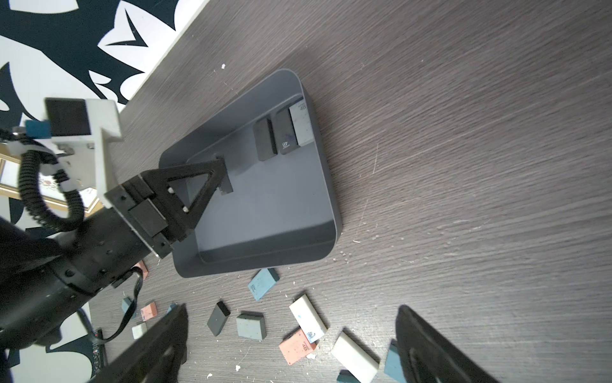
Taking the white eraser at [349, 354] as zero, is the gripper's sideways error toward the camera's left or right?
Left
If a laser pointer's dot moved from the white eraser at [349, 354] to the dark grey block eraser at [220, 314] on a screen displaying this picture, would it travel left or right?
Left
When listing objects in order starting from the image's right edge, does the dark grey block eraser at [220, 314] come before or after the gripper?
After
